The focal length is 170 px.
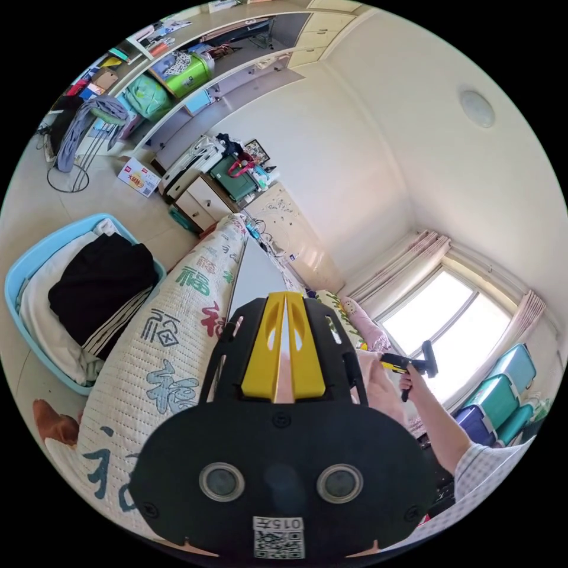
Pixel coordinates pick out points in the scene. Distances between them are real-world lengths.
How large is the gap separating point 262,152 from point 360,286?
247.2 cm

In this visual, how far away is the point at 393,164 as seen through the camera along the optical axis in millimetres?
1928

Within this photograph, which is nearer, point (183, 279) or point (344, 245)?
point (183, 279)

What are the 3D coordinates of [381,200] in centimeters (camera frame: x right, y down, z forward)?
(158.6, -146.4, 226.2)

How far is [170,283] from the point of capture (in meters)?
0.359

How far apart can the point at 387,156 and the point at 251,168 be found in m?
2.184

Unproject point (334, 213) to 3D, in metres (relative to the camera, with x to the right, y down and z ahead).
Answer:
(0.733, -1.119, 2.285)

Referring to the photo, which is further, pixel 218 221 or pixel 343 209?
pixel 343 209

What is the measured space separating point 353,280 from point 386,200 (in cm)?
153.7

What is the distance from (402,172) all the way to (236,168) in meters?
2.616

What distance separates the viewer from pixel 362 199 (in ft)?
7.261

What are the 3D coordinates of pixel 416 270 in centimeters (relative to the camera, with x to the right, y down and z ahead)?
(203.0, -27.8, 209.4)

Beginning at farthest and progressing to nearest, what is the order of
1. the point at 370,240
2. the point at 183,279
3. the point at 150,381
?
the point at 370,240, the point at 183,279, the point at 150,381

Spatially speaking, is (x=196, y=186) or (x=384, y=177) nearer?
(x=196, y=186)

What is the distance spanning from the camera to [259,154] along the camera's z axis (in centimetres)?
169.1

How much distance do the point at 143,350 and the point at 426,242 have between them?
3.434 metres

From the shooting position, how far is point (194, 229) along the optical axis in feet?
5.071

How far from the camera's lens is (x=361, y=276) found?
2794 mm

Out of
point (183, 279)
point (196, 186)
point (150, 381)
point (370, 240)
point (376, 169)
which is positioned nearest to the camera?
point (150, 381)

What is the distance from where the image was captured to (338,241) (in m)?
2.545

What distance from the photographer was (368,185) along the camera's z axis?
2109 millimetres

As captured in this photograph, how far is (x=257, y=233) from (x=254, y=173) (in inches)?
27.56

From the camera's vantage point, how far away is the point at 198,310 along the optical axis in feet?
1.142
